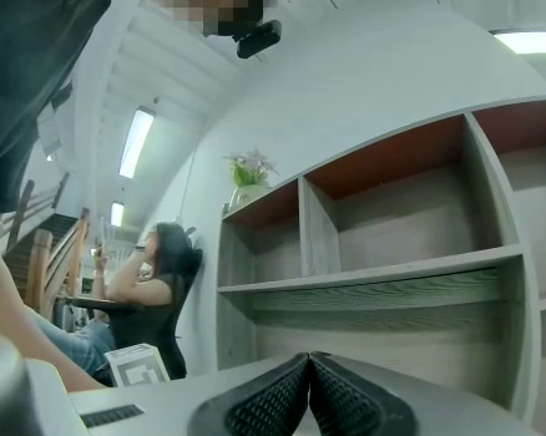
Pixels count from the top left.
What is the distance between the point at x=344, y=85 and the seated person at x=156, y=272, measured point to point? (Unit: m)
1.024

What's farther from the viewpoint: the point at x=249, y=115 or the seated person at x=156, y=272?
point at x=249, y=115

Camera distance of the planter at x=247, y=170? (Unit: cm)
56.2

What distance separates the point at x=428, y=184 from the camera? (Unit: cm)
30.5

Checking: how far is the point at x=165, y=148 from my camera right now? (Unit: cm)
244.6

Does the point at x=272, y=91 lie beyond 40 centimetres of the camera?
yes

